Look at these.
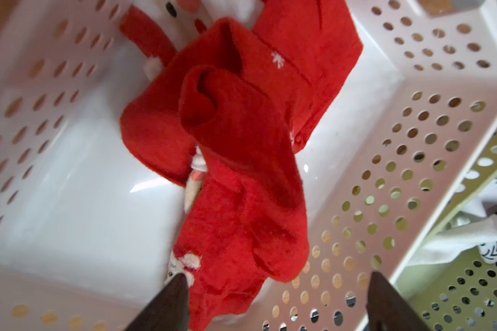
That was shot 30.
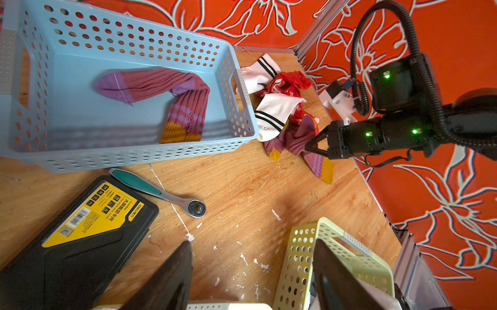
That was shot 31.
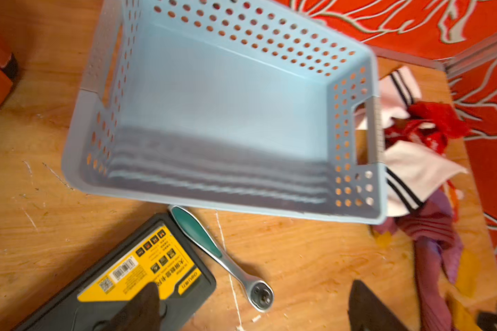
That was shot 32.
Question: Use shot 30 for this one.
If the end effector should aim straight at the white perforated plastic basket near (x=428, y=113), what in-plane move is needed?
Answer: right by 11.6 cm, then up by 2.2 cm

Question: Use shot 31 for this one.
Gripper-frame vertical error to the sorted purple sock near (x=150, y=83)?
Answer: up by 4.8 cm

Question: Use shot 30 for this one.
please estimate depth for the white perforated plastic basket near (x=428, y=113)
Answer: 19.0 cm

